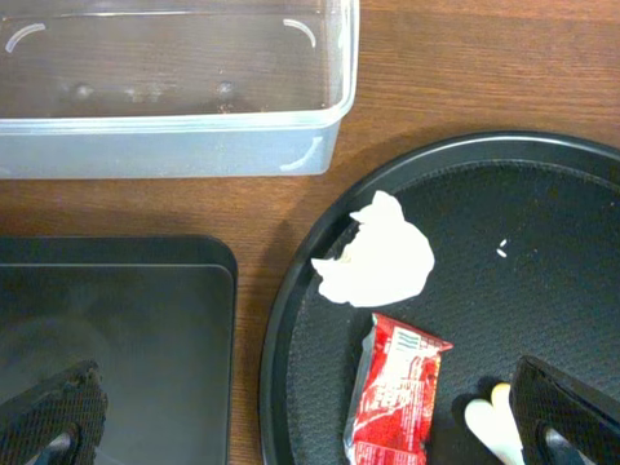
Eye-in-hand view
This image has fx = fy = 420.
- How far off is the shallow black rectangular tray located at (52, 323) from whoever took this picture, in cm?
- 29.1 centimetres.
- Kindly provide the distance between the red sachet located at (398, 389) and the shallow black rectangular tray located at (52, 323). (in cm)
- 24.0 centimetres.
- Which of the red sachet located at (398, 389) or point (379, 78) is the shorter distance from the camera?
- The red sachet located at (398, 389).
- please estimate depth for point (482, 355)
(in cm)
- 28.1 centimetres.
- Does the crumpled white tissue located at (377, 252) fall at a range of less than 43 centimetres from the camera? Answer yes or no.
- Yes.
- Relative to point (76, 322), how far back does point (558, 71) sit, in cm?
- 6.5 centimetres.
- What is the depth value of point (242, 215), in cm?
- 31.8 centimetres.
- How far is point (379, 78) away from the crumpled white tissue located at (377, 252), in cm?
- 17.6 centimetres.
